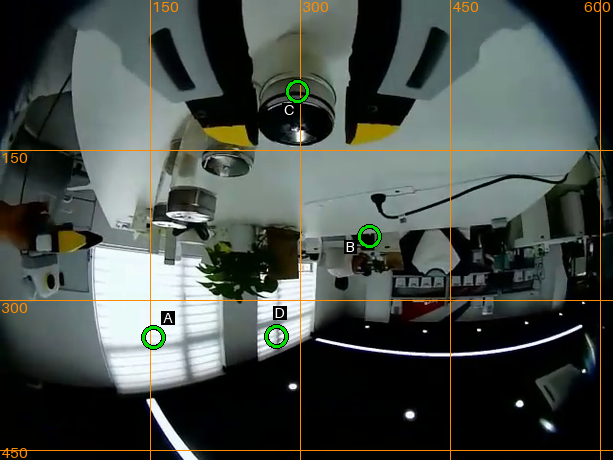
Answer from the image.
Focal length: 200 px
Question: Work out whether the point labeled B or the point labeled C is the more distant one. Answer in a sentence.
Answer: The farther one is the point labeled B.

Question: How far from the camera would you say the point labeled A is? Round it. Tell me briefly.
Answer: Roughly 162cm from the viewpoint.

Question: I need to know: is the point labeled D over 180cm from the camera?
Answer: yep

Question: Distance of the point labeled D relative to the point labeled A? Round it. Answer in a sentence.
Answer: They're about 221cm apart.

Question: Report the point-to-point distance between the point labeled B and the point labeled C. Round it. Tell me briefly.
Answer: Roughly 299cm in a straight line.

